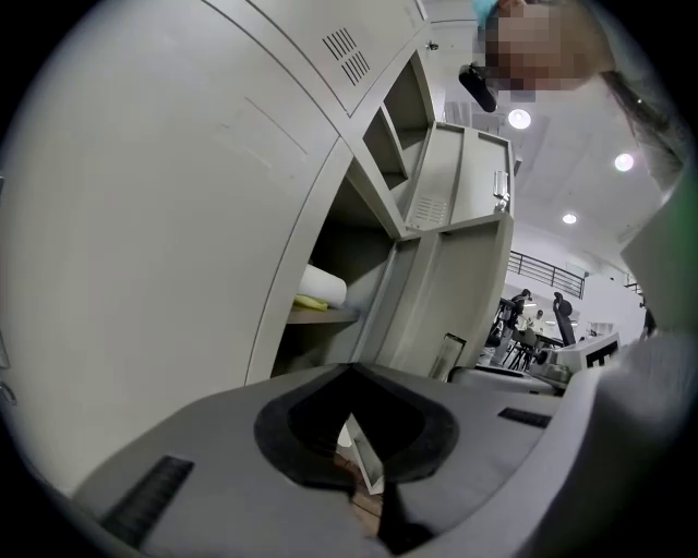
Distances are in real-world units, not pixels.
- Could you work out the distance between point (440, 149) and point (276, 280)?
- 57.0 cm.
- Quick one: depth of point (212, 287)?
- 9.4 cm.
- Along the viewing direction, how far away is point (328, 155)?
- 13.6 cm.
- I need to know: is point (276, 280) nearer the camera than point (440, 149) is? Return a boolean.
- True
